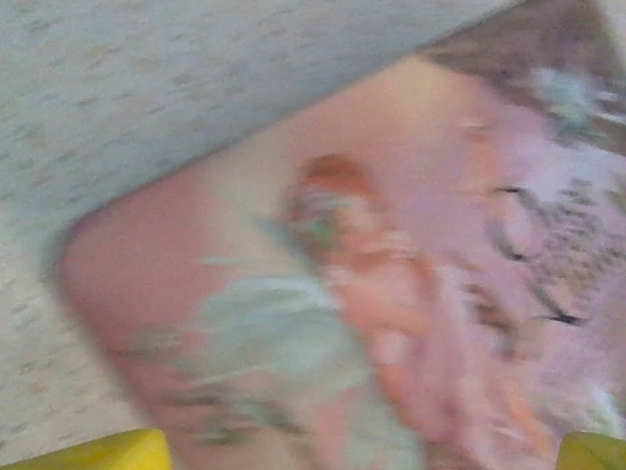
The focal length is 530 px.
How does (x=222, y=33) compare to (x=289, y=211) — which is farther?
(x=222, y=33)

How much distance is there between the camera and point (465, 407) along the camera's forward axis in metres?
0.158

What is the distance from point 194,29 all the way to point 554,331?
0.193 meters

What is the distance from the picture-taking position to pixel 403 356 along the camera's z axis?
152mm

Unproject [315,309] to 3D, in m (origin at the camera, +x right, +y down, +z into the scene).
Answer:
(0.001, 0.020, 0.143)

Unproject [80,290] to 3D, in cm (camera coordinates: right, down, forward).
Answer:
(-5.2, 1.3, 12.1)

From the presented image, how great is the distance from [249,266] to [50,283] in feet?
0.318

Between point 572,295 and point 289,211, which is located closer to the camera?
point 289,211

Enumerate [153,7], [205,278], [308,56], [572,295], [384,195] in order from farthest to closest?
[308,56], [153,7], [572,295], [384,195], [205,278]

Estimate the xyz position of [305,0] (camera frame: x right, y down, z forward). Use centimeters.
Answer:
(-0.3, -11.4, 26.5)

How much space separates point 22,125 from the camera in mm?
201

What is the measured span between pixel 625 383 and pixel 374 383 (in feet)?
0.379

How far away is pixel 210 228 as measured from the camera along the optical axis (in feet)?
0.443

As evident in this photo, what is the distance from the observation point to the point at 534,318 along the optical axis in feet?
0.585

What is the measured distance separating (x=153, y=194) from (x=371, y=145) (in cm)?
6.6

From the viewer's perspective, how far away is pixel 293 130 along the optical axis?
150 mm

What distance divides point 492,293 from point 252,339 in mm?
84

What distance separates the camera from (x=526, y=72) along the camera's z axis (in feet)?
0.648

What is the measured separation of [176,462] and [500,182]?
0.444 ft

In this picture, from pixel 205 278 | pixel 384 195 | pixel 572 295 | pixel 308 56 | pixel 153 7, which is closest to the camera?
pixel 205 278

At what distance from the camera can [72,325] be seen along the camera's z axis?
195 millimetres

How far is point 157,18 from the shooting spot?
0.230 m

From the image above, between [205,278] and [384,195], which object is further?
[384,195]
